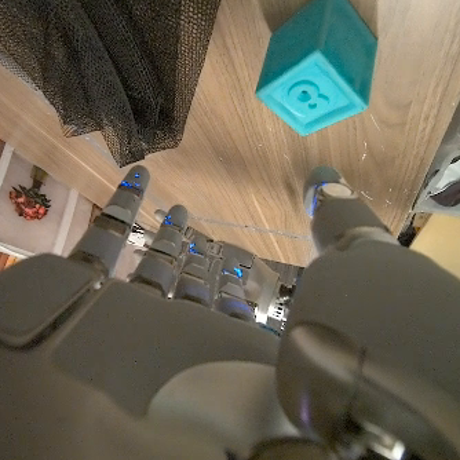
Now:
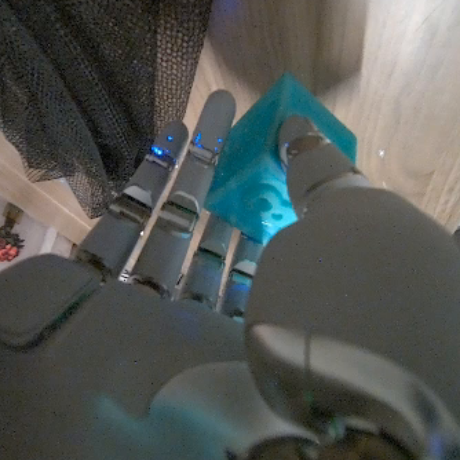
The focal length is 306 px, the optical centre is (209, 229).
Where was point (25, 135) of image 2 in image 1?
[61, 94]
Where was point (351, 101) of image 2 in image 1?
hidden
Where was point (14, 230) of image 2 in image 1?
[41, 191]
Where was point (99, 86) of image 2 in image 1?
[133, 42]
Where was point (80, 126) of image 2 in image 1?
[114, 80]
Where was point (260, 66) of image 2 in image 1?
[267, 18]
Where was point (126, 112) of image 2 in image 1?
[152, 65]
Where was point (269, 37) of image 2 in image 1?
out of view
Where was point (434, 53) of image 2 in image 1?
out of view
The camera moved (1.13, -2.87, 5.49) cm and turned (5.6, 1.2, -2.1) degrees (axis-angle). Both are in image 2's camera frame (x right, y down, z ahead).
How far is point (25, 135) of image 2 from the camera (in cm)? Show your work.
In image 1: (61, 94)
Lens distortion: small, but non-square pixels can throw off triangulation
Depth ≈ 29.6 cm
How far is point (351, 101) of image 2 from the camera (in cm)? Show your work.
In image 1: hidden, so can't triangulate
Depth ≈ 17.9 cm
